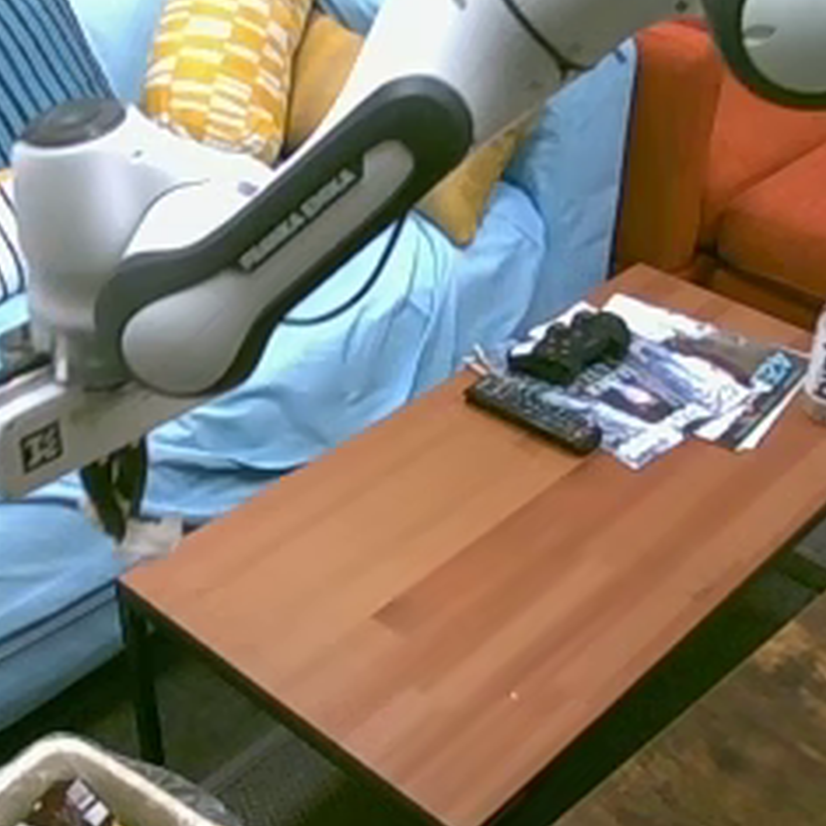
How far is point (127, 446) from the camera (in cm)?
103.5
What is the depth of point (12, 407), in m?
0.931
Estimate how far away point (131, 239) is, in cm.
89.3
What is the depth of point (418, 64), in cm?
75.3
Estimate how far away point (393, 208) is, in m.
0.776
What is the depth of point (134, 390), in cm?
100.3
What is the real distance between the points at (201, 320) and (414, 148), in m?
0.160
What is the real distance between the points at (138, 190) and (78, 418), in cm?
18.5
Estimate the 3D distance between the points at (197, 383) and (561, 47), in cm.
28.9
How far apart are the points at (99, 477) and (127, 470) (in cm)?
2.3
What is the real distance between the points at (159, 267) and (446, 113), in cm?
18.8
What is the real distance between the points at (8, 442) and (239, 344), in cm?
21.8
